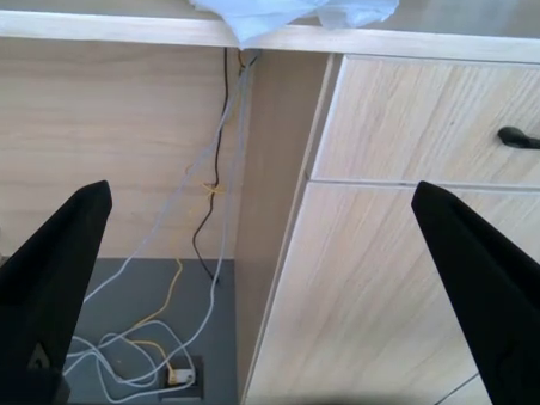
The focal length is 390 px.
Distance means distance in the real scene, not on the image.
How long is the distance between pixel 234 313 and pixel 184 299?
0.502 feet

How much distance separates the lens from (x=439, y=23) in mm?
295

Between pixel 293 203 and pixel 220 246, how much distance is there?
81.8 cm

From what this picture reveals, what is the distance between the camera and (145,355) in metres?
1.05

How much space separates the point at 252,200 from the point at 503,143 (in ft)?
1.58

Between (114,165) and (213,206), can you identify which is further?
(213,206)

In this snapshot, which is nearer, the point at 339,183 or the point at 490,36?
the point at 490,36

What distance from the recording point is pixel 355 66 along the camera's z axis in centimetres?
29.6

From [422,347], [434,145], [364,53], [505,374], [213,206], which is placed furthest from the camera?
[213,206]

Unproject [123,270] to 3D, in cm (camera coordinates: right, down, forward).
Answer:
(-44.5, 21.0, 120.1)

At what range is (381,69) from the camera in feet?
0.99

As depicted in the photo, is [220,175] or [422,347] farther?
[220,175]

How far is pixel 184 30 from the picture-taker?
26.7 centimetres

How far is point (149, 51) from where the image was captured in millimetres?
791

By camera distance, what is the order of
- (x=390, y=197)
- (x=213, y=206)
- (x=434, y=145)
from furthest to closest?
(x=213, y=206), (x=390, y=197), (x=434, y=145)

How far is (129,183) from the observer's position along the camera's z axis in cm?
102.3

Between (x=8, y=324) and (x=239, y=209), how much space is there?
102.5 centimetres

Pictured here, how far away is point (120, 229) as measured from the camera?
1142 millimetres

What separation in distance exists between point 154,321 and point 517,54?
1.04m

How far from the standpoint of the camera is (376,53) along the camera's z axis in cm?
29.0

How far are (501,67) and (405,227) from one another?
7.25 inches

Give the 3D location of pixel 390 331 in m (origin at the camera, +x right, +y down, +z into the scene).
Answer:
(0.184, 0.198, 0.631)

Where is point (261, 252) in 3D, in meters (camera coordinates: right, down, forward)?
(-0.014, 0.083, 0.657)
